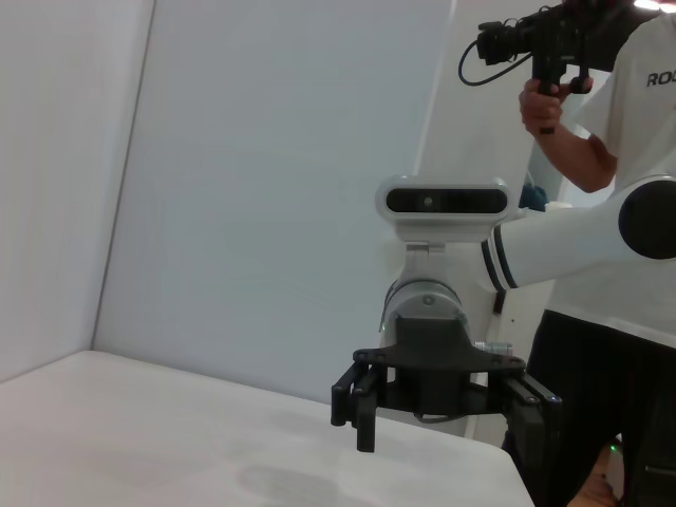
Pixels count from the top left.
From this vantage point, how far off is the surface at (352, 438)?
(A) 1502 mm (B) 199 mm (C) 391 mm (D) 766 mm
D
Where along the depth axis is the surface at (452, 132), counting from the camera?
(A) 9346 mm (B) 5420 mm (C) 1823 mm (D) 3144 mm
C
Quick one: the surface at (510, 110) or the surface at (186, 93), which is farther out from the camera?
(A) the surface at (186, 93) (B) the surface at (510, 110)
B
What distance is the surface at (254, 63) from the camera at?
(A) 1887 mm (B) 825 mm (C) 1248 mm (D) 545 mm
B
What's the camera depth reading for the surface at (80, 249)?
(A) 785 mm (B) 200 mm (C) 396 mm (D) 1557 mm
A
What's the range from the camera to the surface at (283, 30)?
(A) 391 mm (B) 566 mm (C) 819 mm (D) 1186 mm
C
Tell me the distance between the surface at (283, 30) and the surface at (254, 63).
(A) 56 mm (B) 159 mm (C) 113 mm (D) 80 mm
A
